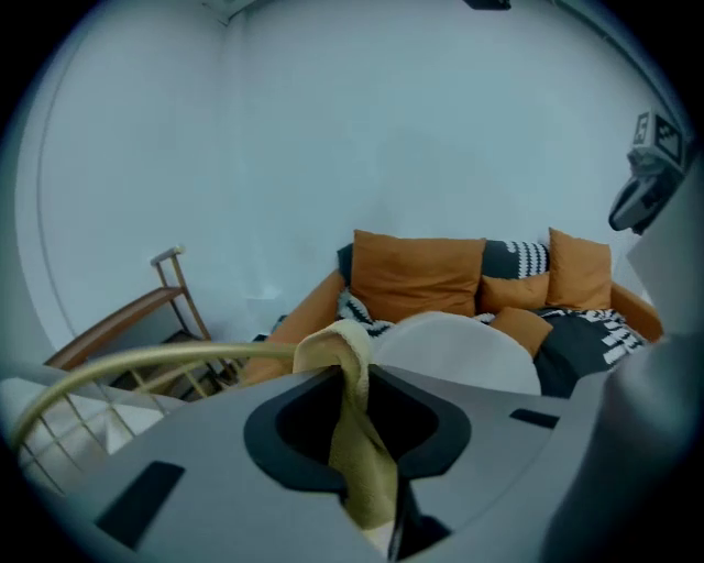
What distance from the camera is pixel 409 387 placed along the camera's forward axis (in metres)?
0.069

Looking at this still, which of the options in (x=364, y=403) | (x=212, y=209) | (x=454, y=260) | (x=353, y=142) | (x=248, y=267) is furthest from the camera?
(x=248, y=267)

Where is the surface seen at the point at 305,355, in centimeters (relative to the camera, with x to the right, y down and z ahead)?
(-3.4, 5.5, 11.2)

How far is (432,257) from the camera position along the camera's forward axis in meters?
0.570

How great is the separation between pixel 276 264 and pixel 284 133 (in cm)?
72.8

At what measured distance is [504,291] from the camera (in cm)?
52.7

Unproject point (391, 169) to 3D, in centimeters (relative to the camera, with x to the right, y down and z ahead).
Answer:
(17.2, -49.4, 65.0)

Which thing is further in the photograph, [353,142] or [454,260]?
[353,142]

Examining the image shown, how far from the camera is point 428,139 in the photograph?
562 mm

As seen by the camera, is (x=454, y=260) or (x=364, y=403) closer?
(x=364, y=403)

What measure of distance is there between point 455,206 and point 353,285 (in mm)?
589

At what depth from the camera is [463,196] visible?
2.044 feet

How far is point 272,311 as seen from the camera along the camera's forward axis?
1071 millimetres

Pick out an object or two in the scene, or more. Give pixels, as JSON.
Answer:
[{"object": "wooden rack", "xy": [124, 318]}, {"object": "pale yellow cloth", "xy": [358, 439]}]

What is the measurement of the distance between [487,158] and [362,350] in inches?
37.73

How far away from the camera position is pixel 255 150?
0.701m

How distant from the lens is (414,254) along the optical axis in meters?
0.588

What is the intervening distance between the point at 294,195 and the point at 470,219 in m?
0.867
